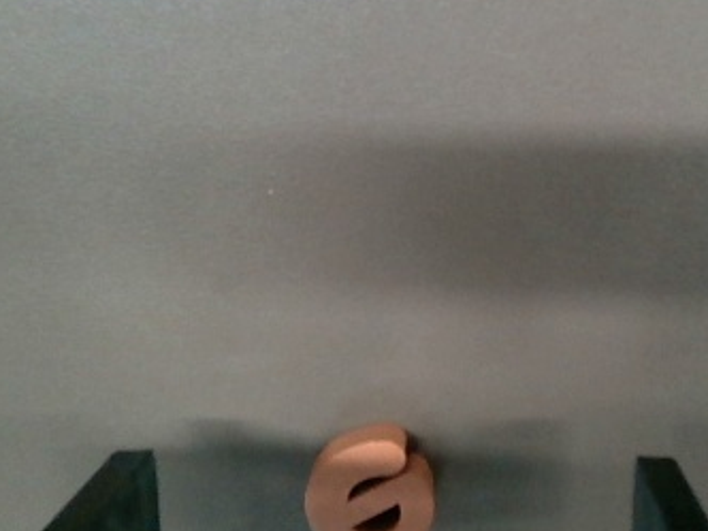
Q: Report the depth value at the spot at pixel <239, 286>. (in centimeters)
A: 16.7cm
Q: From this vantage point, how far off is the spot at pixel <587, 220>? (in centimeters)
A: 15.5cm
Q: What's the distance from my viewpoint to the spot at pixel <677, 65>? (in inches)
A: 5.7in
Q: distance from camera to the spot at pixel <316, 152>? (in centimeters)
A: 15.8cm
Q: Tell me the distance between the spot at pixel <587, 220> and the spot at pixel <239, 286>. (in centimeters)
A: 6.9cm
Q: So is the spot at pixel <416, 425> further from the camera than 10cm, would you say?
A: yes
